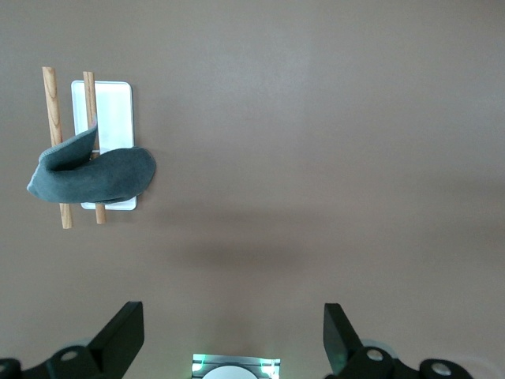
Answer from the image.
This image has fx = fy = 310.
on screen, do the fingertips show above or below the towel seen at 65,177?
below
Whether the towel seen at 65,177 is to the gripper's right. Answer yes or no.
no
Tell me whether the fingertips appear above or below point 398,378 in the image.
above
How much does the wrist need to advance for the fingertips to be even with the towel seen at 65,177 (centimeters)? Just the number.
23.5
